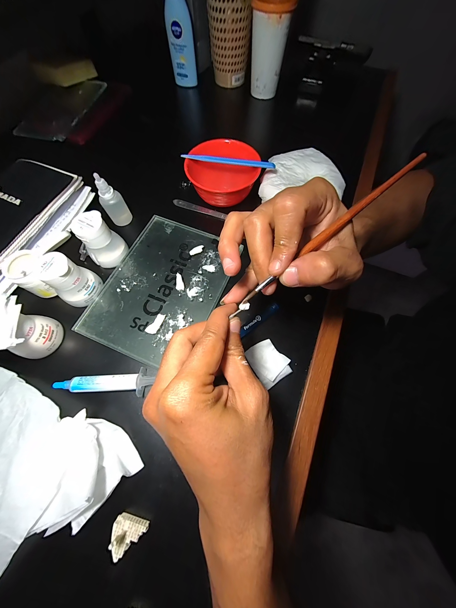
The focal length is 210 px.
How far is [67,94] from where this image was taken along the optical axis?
0.441 metres

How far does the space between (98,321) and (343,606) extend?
42.98 inches

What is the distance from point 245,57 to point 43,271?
58.3 cm

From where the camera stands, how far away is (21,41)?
1.158ft

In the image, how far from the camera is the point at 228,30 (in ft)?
1.310

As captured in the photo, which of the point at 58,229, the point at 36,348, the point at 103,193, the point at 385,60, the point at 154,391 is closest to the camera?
the point at 154,391

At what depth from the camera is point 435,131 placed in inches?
30.90

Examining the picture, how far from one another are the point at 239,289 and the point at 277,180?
0.762 ft

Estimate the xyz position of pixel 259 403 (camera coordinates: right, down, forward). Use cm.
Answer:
(2.1, 6.4, 13.7)

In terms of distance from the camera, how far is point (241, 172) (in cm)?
34.3

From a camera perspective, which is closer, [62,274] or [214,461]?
[214,461]

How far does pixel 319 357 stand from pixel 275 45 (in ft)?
1.832

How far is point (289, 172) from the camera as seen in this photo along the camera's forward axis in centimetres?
32.6

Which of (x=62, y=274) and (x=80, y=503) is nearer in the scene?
(x=80, y=503)

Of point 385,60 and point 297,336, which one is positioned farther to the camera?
point 385,60

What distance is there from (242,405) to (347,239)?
0.471 feet

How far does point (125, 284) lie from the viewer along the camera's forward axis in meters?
0.282

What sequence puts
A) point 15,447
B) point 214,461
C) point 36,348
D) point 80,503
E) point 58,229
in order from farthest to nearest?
point 58,229 > point 36,348 > point 15,447 > point 80,503 > point 214,461

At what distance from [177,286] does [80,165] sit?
50.9cm

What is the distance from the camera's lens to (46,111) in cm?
42.3

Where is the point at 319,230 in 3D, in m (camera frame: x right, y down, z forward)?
(0.070, -0.057, 0.162)

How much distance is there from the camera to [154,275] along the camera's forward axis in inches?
11.35

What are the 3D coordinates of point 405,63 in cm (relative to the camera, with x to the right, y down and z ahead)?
(71.6, -97.1, 85.1)
